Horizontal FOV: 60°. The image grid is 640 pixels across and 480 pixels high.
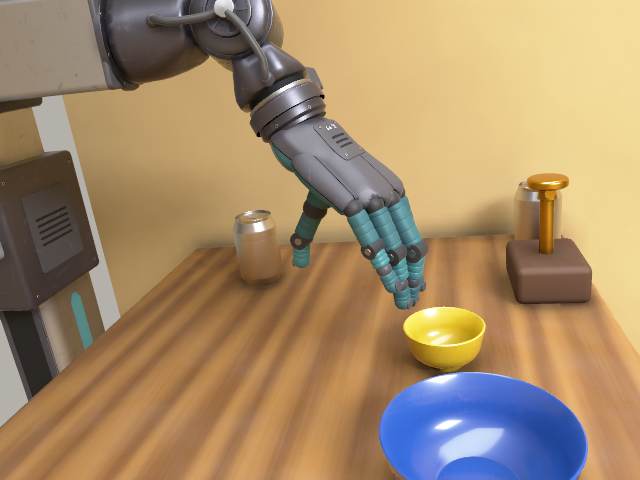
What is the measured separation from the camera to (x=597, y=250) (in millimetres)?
833

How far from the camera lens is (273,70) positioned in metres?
0.424

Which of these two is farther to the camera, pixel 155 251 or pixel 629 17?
pixel 155 251

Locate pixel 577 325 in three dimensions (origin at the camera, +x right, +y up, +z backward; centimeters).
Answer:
(26.6, -8.8, -57.1)

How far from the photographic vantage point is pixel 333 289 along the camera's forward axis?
2.379 feet

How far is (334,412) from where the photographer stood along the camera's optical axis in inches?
19.00

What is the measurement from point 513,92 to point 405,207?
432mm

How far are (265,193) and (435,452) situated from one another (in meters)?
0.576

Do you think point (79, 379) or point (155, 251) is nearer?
point (79, 379)

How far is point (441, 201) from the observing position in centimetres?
85.2

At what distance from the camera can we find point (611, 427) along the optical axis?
426mm

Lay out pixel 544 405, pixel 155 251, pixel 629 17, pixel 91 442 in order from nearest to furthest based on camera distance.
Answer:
pixel 544 405 → pixel 91 442 → pixel 629 17 → pixel 155 251

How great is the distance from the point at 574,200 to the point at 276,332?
490 millimetres

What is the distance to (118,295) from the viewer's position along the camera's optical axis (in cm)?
103.0

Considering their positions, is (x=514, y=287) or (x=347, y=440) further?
(x=514, y=287)

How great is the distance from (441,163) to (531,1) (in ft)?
0.804

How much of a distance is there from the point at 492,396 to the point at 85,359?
44.8 cm

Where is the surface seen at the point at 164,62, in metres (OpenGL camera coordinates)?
(-0.125, 0.142, -0.443)

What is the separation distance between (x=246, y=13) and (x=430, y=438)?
1.142 feet

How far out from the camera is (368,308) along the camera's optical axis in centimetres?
66.2

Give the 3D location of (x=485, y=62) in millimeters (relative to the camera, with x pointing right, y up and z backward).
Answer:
(231, 248, -772)

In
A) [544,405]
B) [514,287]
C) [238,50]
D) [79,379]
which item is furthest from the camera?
[514,287]

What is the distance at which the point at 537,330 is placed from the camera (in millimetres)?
571
